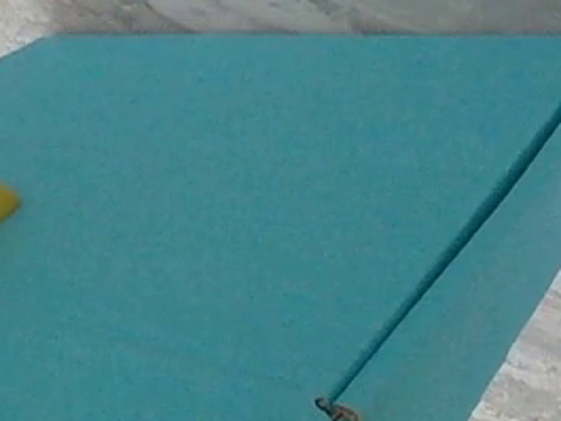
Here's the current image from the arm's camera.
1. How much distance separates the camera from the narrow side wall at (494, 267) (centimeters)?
13.5 centimeters
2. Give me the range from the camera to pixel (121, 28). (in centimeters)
27.9 centimeters
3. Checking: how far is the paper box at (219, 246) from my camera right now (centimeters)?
14.1 centimeters
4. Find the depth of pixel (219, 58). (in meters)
0.225 meters
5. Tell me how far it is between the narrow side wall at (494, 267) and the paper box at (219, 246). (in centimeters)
4.5 centimeters
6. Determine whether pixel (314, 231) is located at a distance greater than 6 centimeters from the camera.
yes
